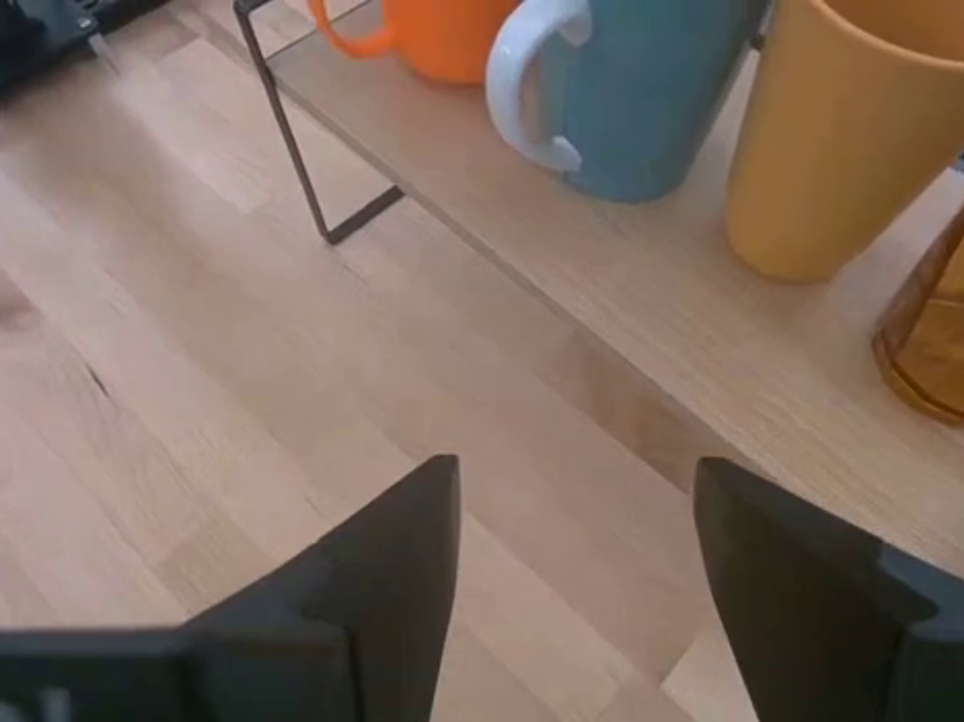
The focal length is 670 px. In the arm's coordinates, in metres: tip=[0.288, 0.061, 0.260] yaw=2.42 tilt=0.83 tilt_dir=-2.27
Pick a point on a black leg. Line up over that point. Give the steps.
Black leg: pixel (294, 155)
Going straight down, the gripper lands at: (560, 636)
Error right in the image ≈ -0.156 m
Error up in the image ≈ 0.259 m
Image right, in the arm's axes = (cos(yaw), sin(yaw)) = (cos(2.42), sin(2.42)) = (-0.751, 0.661)
Image up, in the arm's axes = (-sin(yaw), cos(yaw)) = (-0.661, -0.751)
Move = error right × image right + error up × image up = -0.156 × (-0.751, 0.661) + 0.259 × (-0.661, -0.751) = (-0.054, -0.298) m
Goal = tip + move = (0.288, 0.061) + (-0.054, -0.298) = (0.234, -0.237) m
Length of the move = √((-0.054)² + (-0.298)²) = 0.303 m
Lined up before moving (within 0.02 m)? 0.303 ≥ 0.02, so no
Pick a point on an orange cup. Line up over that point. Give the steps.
Orange cup: pixel (440, 31)
Going straight down, the gripper lands at: (560, 636)
Error right in the image ≈ -0.053 m
Error up in the image ≈ 0.234 m
Image right, in the arm's axes = (cos(yaw), sin(yaw)) = (cos(2.42), sin(2.42)) = (-0.751, 0.661)
Image up, in the arm's axes = (-sin(yaw), cos(yaw)) = (-0.661, -0.751)
Move = error right × image right + error up × image up = -0.053 × (-0.751, 0.661) + 0.234 × (-0.661, -0.751) = (-0.115, -0.211) m
Goal = tip + move = (0.288, 0.061) + (-0.115, -0.211) = (0.173, -0.150) m
Length of the move = √((-0.115)² + (-0.211)²) = 0.240 m
Lined up before moving (within 0.02 m)? 0.240 ≥ 0.02, so no
